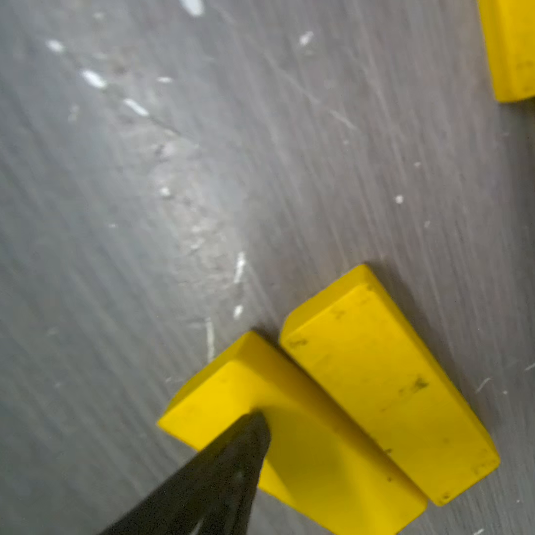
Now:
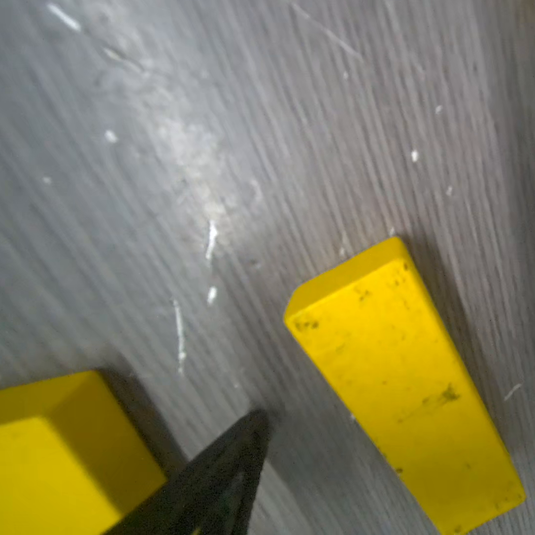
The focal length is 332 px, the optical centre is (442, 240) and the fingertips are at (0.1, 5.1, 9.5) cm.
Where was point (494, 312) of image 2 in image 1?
[465, 318]
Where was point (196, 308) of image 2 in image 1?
[225, 323]
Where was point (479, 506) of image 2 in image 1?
[461, 474]
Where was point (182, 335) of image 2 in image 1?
[212, 345]
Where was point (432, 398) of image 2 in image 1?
[406, 388]
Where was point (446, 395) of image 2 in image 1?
[417, 384]
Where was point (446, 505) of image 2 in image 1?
[432, 475]
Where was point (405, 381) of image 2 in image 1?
[382, 377]
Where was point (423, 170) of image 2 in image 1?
[406, 209]
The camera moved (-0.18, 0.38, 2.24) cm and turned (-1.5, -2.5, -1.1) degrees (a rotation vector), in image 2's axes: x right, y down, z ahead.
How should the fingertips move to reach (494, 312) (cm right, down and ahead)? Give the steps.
In image 1: (465, 318)
Lens distortion: small
Without the rotation = (465, 318) rotated by (1.5, 2.5, 1.1) degrees = (478, 310)
Parallax in x = 478 − 494 = -16 px
Pixels from centre = 478 − 442 = 36 px
Depth = (focal length × move right − pixels from centre × move ahead) / parallax = (332 × (-0.18) − 36 × 2.24) / (-16) = (-59.76 − 80.64) / (-16) = -140.4 / (-16) = 8.8 cm
Right of the camera = (x − centre x) × depth / focal length = (494 − 442) × 8.8 / 332 = 1.4 cm
Down from the camera = (y − centre y) × depth / focal length = (312 − 240) × 8.8 / 332 = 1.9 cm
From the fingertips = (right, down, depth) − fingertips = (1.4, 1.9, 8.8) − (0.1, 5.1, 9.5) = (1.3, -3.2, -0.7) cm
Between the fingers? no
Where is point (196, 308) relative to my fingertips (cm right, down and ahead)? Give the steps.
In image 1: (225, 323)
Lens distortion: small
Without the rotation = (225, 323) rotated by (1.5, 2.5, 1.1) degrees = (245, 308)
Parallax in x = 245 − 196 = 49 px
Pixels from centre = 245 − 442 = -197 px
Depth = (focal length × move right − pixels from centre × move ahead) / parallax = (332 × (-0.18) − (-197) × 2.24) / 49 = (-59.76 − (-441.28)) / 49 = 381.52 / 49 = 7.8 cm
Right of the camera = (x − centre x) × depth / focal length = (196 − 442) × 7.8 / 332 = -5.8 cm
Down from the camera = (y − centre y) × depth / focal length = (308 − 240) × 7.8 / 332 = 1.6 cm
From the fingertips = (right, down, depth) − fingertips = (-5.8, 1.6, 7.8) − (0.1, 5.1, 9.5) = (-5.9, -3.5, -1.7) cm
Between the fingers? no
